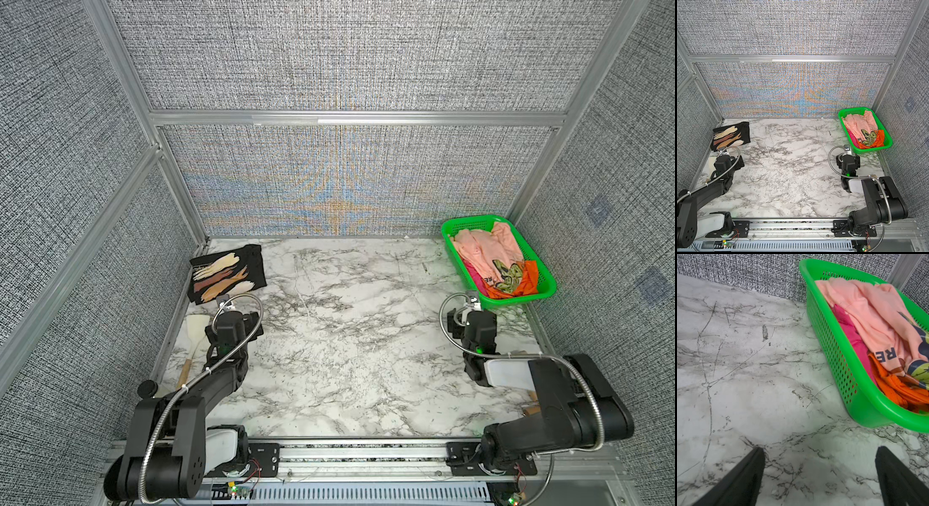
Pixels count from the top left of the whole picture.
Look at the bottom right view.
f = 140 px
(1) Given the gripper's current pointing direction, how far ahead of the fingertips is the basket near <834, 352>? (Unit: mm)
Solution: 150mm ahead.
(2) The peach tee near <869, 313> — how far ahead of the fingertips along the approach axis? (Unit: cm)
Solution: Roughly 16.7cm ahead of the tips.
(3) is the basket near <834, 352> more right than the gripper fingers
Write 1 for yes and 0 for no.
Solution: 1
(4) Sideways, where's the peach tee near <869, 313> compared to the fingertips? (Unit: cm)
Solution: 7.0cm right, more or less.
